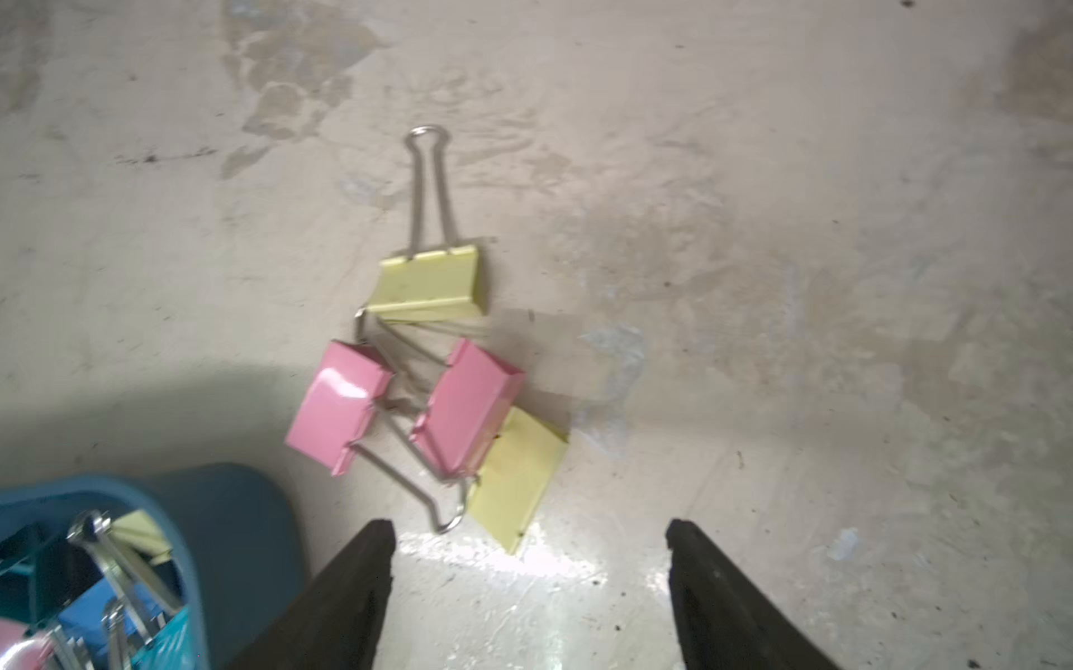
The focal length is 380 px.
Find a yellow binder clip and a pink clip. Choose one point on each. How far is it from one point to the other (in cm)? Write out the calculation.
Yellow binder clip: pixel (430, 287), depth ≈ 17.9 cm
Pink clip: pixel (337, 410), depth ≈ 17.6 cm
Gap across the image ≈ 6.9 cm
Depth gap = 17.9 − 17.6 = 0.3 cm
Distance = √(gap across the image² + depth gap²) = √(6.9² + 0.3²) = 6.9 cm
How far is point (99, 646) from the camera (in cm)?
18.5
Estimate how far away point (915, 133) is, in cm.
17.4
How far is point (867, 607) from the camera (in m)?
0.165
